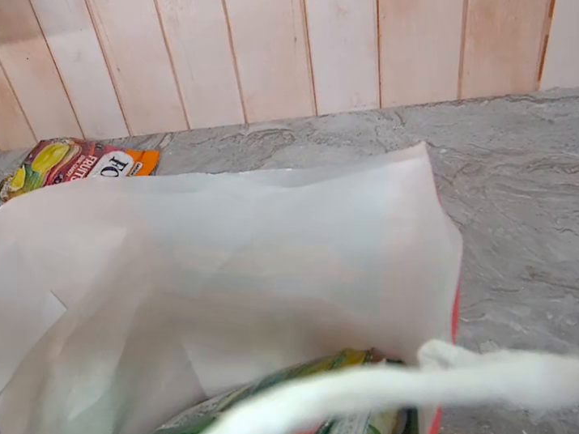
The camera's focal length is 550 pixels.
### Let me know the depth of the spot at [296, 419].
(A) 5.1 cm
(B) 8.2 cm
(B)

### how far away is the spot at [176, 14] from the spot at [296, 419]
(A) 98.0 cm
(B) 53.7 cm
(B)

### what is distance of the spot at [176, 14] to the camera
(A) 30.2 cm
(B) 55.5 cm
(B)

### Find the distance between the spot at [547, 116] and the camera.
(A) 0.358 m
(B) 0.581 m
(B)

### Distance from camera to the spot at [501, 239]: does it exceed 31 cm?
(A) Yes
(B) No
(A)

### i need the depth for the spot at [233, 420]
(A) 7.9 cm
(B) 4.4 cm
(A)

